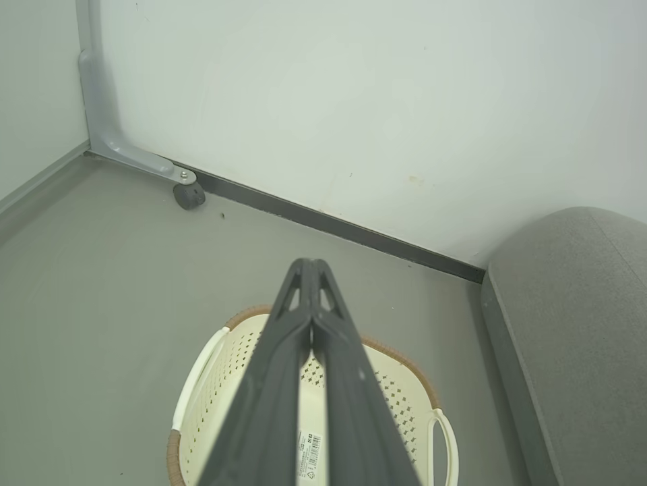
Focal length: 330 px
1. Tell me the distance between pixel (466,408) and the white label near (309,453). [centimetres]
33.0 centimetres
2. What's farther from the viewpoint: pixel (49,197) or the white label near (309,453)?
Pixel (49,197)
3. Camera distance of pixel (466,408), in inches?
23.7 inches
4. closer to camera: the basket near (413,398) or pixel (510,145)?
The basket near (413,398)
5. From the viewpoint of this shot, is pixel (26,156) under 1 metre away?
Yes
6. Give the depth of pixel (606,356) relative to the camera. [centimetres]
45.3 centimetres
